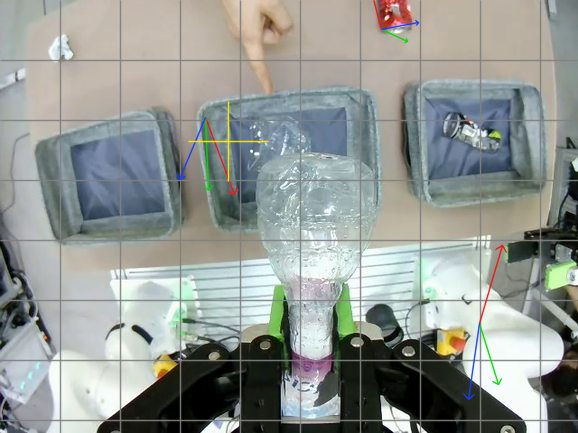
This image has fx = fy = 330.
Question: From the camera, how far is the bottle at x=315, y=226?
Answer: 5.0 inches

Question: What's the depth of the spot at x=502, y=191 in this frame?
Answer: 22.4 inches

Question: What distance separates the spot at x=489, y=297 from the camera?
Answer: 25.1 inches

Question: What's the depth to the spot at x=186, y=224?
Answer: 24.4 inches

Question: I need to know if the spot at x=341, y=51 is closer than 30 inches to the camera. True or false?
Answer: True

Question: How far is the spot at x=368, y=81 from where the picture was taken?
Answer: 21.4 inches

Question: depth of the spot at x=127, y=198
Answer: 23.5 inches

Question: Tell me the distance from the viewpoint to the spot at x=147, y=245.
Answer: 24.9 inches

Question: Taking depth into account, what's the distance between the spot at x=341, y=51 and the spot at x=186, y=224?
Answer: 17.2 inches

